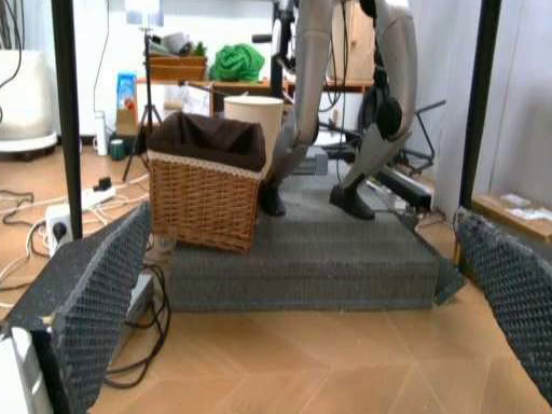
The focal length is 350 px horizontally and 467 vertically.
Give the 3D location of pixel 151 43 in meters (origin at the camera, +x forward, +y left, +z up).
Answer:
(2.179, 0.786, 0.774)

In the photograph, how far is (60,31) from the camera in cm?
84.7

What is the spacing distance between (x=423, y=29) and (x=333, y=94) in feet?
2.117

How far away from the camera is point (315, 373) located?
2.663 feet

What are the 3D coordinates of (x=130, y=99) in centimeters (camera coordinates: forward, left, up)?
(229.4, 96.5, 53.7)

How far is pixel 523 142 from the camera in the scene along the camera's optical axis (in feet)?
3.959

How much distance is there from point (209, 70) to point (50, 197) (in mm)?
1175

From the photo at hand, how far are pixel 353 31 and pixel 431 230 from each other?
122.1cm

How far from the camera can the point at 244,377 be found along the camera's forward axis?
787 mm

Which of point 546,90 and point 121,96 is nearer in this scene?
point 546,90

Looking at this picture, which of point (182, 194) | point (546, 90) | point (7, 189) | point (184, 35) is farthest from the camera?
point (184, 35)

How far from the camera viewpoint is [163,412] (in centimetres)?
70.1

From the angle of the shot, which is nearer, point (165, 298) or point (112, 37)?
point (165, 298)

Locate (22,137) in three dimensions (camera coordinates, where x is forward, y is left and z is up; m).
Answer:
(2.071, 1.552, 0.319)

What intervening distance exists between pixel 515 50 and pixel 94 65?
96.49 inches

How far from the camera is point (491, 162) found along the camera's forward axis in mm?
1334

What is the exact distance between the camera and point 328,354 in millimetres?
863

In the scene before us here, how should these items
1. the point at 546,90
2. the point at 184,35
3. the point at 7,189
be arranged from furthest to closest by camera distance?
the point at 184,35 → the point at 7,189 → the point at 546,90

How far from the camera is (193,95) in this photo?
2227 millimetres

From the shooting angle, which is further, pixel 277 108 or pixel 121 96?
pixel 121 96

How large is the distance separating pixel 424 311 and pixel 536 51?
0.745 meters

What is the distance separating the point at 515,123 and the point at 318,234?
75.8 cm

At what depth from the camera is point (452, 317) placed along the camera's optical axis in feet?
3.312
